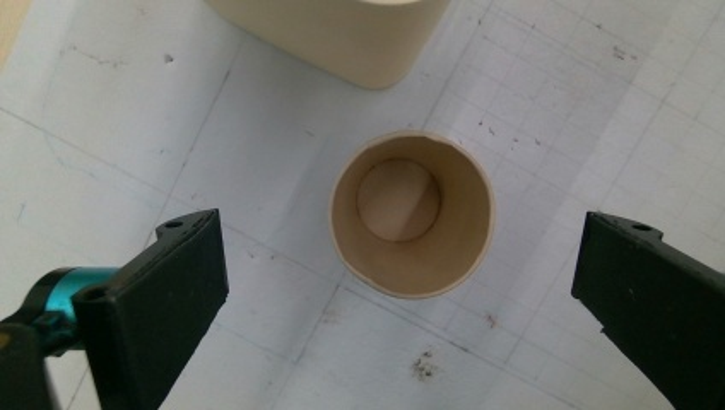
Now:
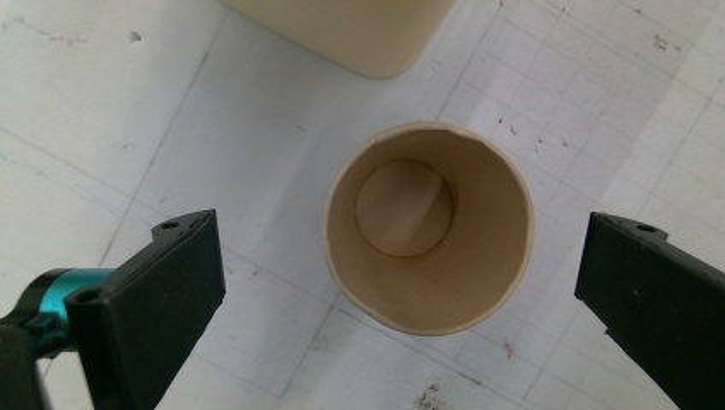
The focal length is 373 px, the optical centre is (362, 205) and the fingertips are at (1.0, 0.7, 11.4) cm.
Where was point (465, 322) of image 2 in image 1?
[441, 288]
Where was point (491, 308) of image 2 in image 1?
[461, 277]
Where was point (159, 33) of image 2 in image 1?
[188, 55]
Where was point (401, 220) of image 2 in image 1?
[396, 211]
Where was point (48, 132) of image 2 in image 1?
[98, 140]
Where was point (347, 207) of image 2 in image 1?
[350, 200]
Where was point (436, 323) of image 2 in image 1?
[419, 289]
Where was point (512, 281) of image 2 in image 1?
[478, 256]
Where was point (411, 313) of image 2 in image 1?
[400, 282]
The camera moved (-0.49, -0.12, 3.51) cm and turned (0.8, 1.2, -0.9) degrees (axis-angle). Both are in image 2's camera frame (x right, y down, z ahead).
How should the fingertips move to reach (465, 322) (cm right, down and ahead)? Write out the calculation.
Same point in image 1: (441, 288)
Lens distortion: small
With the camera's turn undone = (441, 288) rotated by (-0.8, -1.2, 0.9) degrees = (432, 294)
Disparity in x = 432 - 465 = -33 px
Pixels from centre = 432 - 362 = 70 px
Depth = (focal length * move right - pixels from centre * move ahead) / disparity = (373 * (-0.49) - 70 * 3.51) / (-33) = (-182.77 - 245.7) / (-33) = -428.47 / (-33) = 13.0 cm
Right of the camera = (x - centre x) * depth / focal length = (465 - 362) * 13.0 / 373 = 3.6 cm
Down from the camera = (y - centre y) * depth / focal length = (322 - 205) * 13.0 / 373 = 4.1 cm
From the fingertips = (right, down, depth) - fingertips = (3.6, 4.1, 13.0) - (1.0, 0.7, 11.4) = (2.6, 3.4, 1.6) cm
Between the fingers? no
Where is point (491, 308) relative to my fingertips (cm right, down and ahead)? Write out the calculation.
Same point in image 1: (461, 277)
Lens distortion: small
With the camera's turn undone = (461, 277) rotated by (-0.8, -1.2, 0.9) degrees = (452, 284)
Disparity in x = 452 - 491 = -39 px
Pixels from centre = 452 - 362 = 90 px
Depth = (focal length * move right - pixels from centre * move ahead) / disparity = (373 * (-0.49) - 90 * 3.51) / (-39) = (-182.77 - 315.9) / (-39) = -498.67 / (-39) = 12.8 cm
Right of the camera = (x - centre x) * depth / focal length = (491 - 362) * 12.8 / 373 = 4.4 cm
Down from the camera = (y - centre y) * depth / focal length = (308 - 205) * 12.8 / 373 = 3.5 cm
From the fingertips = (right, down, depth) - fingertips = (4.4, 3.5, 12.8) - (1.0, 0.7, 11.4) = (3.4, 2.8, 1.4) cm
Between the fingers? no
